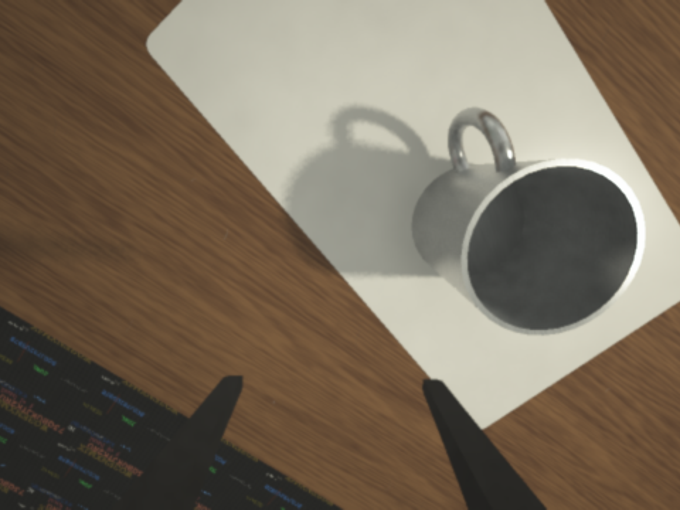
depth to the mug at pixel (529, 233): 26.5 cm
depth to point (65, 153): 25.1 cm
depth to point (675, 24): 24.7 cm
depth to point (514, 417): 32.0 cm
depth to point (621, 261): 18.3 cm
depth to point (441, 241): 20.2 cm
